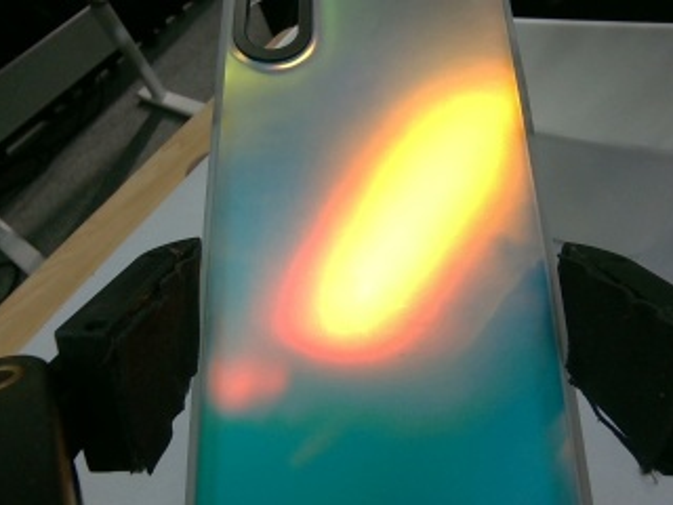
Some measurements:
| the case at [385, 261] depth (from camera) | 0.084 m |
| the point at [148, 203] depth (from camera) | 0.462 m |
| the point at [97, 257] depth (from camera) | 0.433 m |
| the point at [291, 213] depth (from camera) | 0.086 m |
